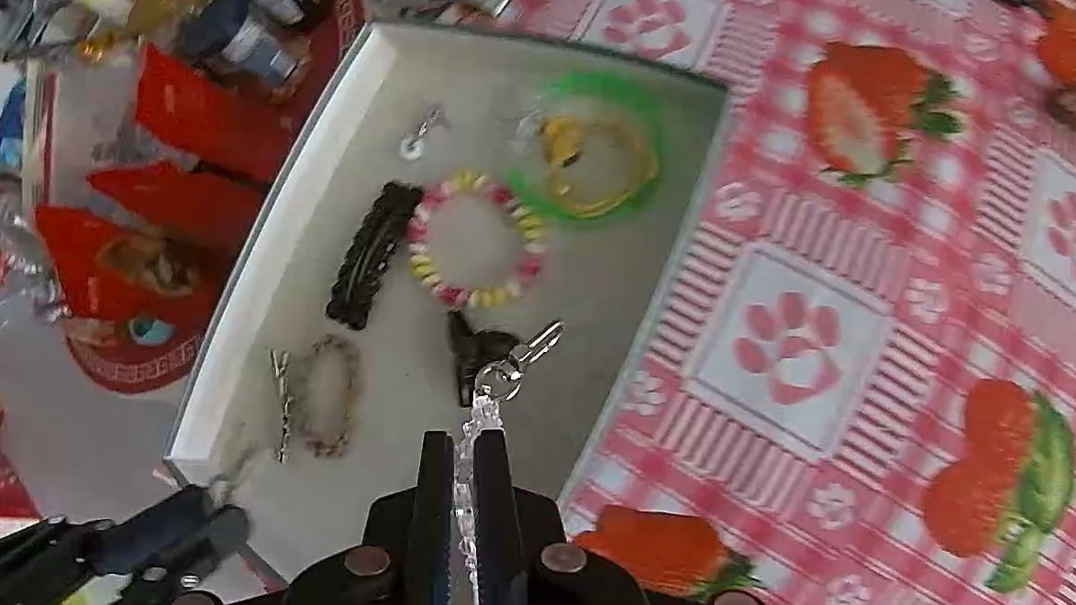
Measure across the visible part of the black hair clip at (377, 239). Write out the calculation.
True size: about 7.9 cm
Opposite edges: (341, 322), (402, 183)
Apparent size = sqrt((402 - 341)^2 + (322 - 183)^2) = 152 px
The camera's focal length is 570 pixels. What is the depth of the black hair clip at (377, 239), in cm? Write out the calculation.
Distance from the camera = focal length * true size / apparent size = 570 * 7.9 / 152 = 29.6 cm
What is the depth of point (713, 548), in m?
0.20
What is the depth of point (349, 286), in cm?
28.5
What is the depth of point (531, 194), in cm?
25.5
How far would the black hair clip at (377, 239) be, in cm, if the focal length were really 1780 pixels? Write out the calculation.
Distance from the camera = focal length * true size / apparent size = 1780 * 7.9 / 152 = 92.5 cm
